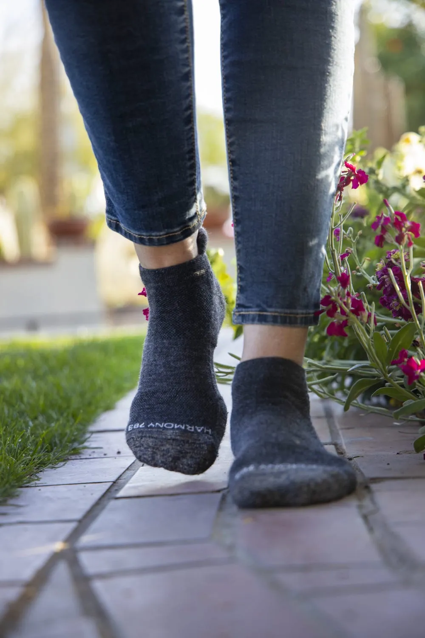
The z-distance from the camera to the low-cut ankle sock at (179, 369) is 1123 mm.
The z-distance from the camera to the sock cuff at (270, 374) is 1054 mm.
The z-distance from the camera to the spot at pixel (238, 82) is 1032 mm.
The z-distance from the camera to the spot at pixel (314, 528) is 923 mm.
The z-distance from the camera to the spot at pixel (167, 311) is 1134 mm.
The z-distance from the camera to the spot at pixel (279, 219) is 1025 mm.
